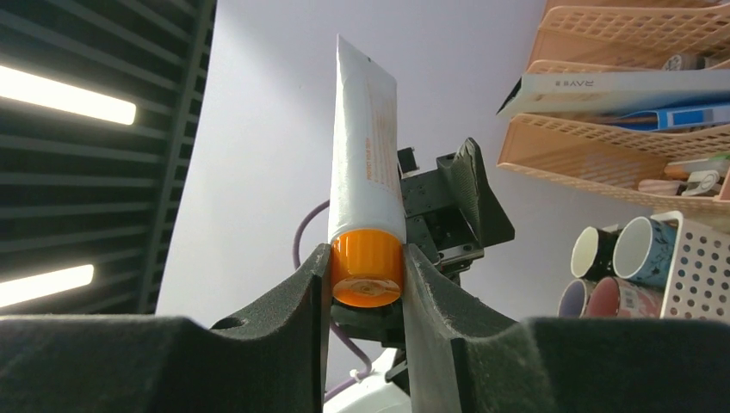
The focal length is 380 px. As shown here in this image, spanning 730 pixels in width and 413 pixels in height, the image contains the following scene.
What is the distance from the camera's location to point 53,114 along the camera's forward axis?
7.698 ft

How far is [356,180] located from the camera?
6.15 inches

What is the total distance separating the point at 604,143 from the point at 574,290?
244 millimetres

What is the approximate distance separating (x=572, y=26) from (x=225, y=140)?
68.7 cm

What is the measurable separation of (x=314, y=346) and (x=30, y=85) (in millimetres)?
2864

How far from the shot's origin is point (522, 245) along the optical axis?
714 mm

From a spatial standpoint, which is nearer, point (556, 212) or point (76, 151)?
point (556, 212)

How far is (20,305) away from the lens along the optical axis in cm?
242.2

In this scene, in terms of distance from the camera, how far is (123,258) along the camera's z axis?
3.10 metres

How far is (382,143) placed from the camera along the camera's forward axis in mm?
172

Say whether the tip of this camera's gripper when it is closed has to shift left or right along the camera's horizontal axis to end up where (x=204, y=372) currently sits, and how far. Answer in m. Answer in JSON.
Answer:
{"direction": "left", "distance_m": 0.016}

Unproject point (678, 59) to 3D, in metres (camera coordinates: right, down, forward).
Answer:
(0.461, -0.230, 0.555)

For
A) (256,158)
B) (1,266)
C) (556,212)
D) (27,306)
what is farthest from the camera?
(27,306)

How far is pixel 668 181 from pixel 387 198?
588 mm

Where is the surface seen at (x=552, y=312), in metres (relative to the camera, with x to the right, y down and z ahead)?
(0.347, 0.193, 0.716)

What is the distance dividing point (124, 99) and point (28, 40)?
641 mm

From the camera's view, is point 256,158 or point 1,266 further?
point 1,266

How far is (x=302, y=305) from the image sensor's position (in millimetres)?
86

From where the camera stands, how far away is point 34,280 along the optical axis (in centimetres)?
244.9

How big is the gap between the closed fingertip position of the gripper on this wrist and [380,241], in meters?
0.01

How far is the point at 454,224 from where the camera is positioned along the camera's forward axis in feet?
0.92

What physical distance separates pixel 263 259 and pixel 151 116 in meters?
2.77

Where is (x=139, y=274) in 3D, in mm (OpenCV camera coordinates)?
(-2058, 545, 3285)

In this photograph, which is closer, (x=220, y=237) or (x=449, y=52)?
(x=449, y=52)

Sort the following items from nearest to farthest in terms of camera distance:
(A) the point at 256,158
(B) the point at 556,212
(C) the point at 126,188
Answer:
(B) the point at 556,212 → (A) the point at 256,158 → (C) the point at 126,188

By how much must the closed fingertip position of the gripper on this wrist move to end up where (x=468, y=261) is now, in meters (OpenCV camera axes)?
(0.068, 0.018, 0.109)

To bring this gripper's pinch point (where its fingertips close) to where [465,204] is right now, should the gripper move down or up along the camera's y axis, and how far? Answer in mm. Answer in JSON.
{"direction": "up", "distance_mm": 21}
